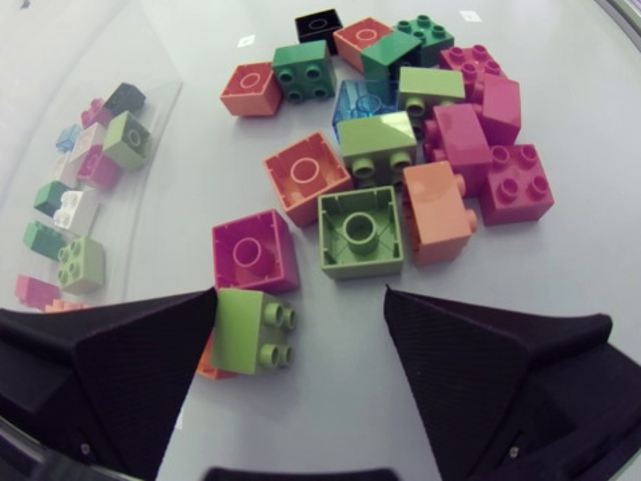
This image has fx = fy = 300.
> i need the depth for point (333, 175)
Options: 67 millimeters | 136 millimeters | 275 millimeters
136 millimeters
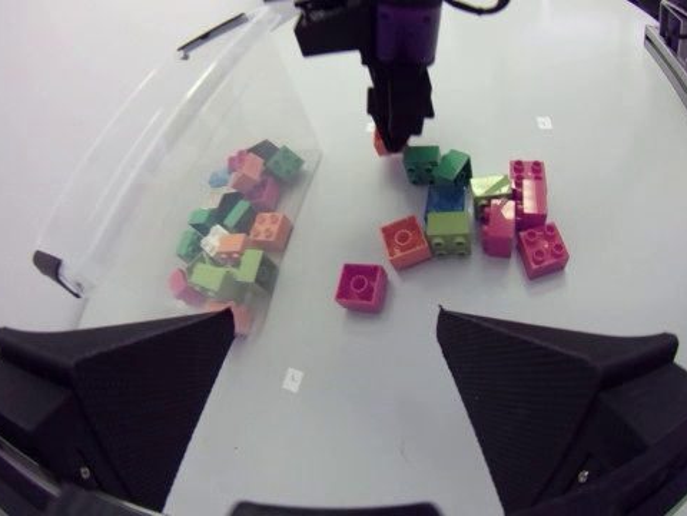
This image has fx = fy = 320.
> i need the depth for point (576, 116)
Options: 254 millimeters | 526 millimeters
254 millimeters
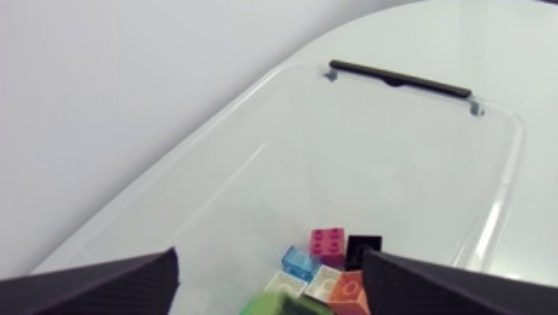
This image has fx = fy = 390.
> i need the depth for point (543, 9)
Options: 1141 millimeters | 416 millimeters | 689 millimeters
689 millimeters
